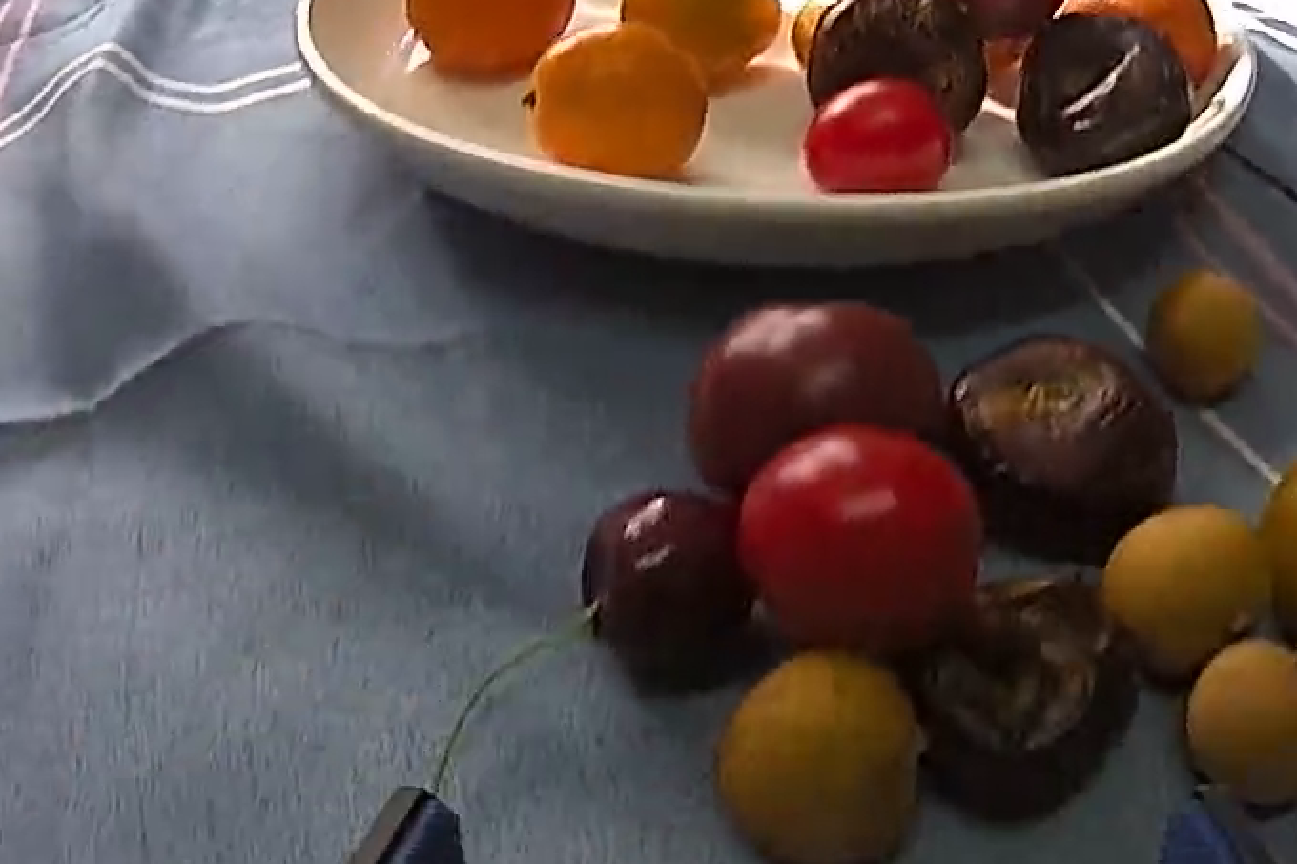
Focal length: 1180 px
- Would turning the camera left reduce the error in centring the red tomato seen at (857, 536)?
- No.
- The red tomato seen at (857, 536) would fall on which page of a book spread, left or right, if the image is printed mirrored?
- Left.
